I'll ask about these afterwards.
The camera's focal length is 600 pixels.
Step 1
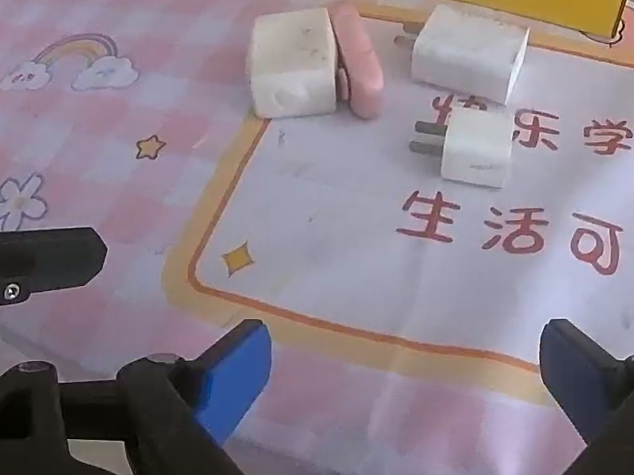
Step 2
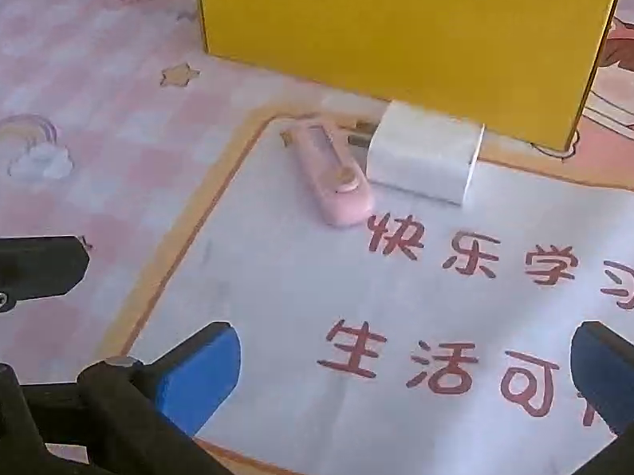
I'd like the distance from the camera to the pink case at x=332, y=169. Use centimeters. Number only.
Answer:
28.6
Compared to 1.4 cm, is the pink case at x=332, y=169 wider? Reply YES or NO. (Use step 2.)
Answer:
YES
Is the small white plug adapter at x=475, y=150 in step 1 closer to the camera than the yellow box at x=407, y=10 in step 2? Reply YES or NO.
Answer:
YES
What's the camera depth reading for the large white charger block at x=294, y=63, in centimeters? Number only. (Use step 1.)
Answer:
27.5
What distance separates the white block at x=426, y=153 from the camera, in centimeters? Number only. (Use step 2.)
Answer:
28.5
